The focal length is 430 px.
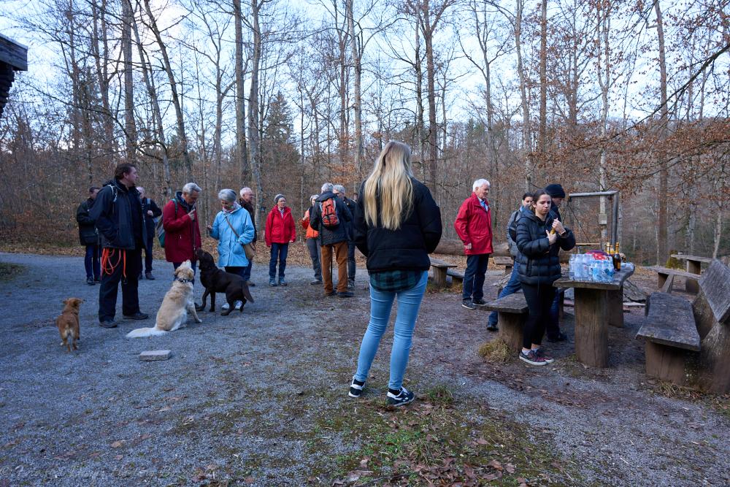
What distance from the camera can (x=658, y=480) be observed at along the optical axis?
2586 millimetres

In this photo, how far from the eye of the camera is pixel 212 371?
416 cm

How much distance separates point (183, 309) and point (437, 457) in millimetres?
4140

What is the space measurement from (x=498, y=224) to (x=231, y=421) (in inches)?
917

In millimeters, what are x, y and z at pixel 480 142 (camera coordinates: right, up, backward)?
(7841, 6876, -29391)

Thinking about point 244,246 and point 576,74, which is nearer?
point 244,246

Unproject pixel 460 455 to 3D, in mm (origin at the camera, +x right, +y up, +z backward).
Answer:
(604, -1336, -2729)

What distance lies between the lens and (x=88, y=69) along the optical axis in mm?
18297

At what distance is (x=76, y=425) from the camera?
10.2ft

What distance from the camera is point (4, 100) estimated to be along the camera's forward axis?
7.61 meters

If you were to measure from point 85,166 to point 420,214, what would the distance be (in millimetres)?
21893

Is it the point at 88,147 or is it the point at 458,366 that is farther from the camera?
the point at 88,147

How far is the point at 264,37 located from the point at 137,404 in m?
17.1

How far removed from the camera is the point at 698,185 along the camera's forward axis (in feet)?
32.4

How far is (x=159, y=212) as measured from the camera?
7660 mm

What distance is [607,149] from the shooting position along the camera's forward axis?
9938 millimetres

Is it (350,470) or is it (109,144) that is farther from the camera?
(109,144)

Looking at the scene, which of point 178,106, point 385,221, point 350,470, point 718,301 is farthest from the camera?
point 178,106

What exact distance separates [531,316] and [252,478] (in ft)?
10.3

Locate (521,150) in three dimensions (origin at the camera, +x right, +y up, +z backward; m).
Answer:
(8.77, 5.23, -24.30)

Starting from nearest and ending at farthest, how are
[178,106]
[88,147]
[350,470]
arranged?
[350,470] < [178,106] < [88,147]

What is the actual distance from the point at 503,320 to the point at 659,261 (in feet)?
52.1

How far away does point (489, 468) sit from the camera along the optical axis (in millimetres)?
2600
